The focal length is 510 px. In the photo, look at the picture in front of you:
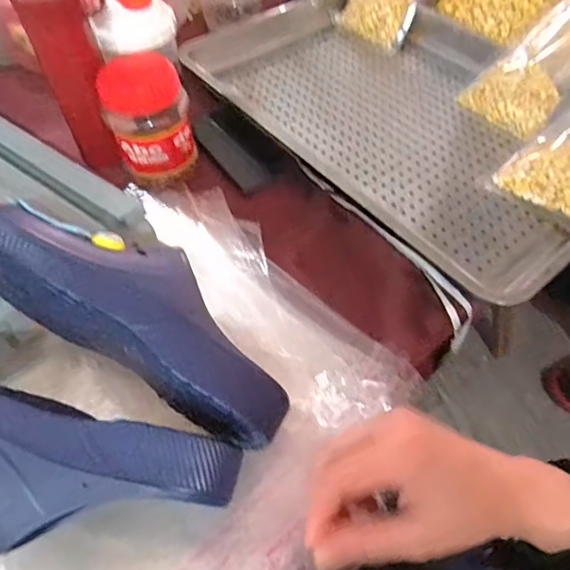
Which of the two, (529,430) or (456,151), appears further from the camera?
(529,430)

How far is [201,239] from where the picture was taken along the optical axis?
57.1cm

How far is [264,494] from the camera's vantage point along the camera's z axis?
1.312 ft

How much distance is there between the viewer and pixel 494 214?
60.1 cm

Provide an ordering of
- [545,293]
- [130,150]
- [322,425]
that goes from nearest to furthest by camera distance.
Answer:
1. [322,425]
2. [130,150]
3. [545,293]

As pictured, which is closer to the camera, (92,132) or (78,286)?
(78,286)

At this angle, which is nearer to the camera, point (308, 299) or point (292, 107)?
point (308, 299)

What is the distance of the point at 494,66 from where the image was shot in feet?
2.375

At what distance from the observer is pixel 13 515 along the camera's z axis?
342mm

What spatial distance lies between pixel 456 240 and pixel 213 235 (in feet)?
0.912

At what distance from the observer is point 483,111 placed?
70.9 cm

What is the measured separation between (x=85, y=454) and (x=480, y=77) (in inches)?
27.83

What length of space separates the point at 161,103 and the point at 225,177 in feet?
0.389

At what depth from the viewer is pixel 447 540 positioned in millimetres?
285

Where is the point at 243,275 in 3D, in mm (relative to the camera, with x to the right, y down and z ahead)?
(-43, -10, 536)

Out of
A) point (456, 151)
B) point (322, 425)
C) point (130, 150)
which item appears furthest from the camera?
point (456, 151)

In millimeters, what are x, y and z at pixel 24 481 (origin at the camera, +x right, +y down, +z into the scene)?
(-168, 126, 340)

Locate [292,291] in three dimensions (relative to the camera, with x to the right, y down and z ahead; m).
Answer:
(0.008, 0.006, 0.521)

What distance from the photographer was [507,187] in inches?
24.25

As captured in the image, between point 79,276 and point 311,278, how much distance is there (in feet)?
0.872

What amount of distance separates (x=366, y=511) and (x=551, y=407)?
3.705 feet

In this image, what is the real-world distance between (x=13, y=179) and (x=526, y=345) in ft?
3.985

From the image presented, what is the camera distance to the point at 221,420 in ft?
1.198
